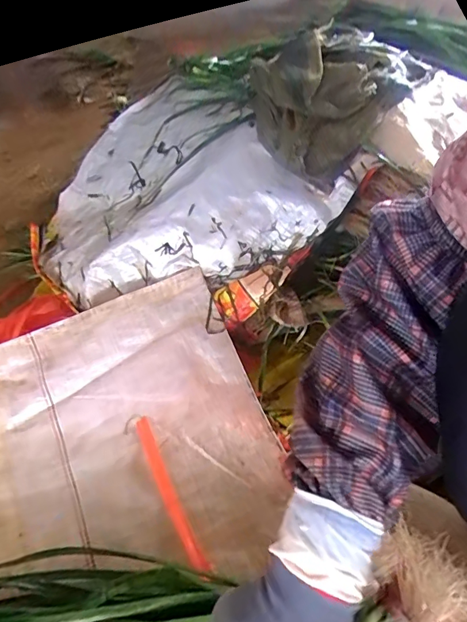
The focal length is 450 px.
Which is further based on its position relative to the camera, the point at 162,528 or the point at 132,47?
the point at 132,47

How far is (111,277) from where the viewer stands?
683mm

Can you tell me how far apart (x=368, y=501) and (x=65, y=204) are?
766mm

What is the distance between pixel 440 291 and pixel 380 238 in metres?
0.056

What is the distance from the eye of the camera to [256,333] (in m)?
0.666

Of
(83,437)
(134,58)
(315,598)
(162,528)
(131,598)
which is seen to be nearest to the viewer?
(315,598)

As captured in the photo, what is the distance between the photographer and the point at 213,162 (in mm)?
654

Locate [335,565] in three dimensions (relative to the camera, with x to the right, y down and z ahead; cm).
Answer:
(6.4, 16.0, 28.6)

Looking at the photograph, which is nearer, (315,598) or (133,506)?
(315,598)

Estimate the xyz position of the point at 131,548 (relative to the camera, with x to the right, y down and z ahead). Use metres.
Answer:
(-0.114, 0.265, 0.508)

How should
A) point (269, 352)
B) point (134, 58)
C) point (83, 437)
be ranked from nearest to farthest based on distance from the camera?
point (83, 437)
point (269, 352)
point (134, 58)

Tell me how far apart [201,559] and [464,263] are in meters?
0.410

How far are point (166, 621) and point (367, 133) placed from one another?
58.5 cm

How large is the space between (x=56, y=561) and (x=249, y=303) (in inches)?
14.75

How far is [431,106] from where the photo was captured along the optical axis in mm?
632

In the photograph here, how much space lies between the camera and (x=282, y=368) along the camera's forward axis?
667 mm

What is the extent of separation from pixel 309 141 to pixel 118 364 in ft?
1.288

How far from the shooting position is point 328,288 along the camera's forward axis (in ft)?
2.217

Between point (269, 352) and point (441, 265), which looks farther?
point (269, 352)

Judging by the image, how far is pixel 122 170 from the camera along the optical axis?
2.576 ft

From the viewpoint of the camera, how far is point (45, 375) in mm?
602

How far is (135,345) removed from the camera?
2.081ft

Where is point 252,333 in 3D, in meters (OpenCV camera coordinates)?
(0.027, 0.033, 0.665)
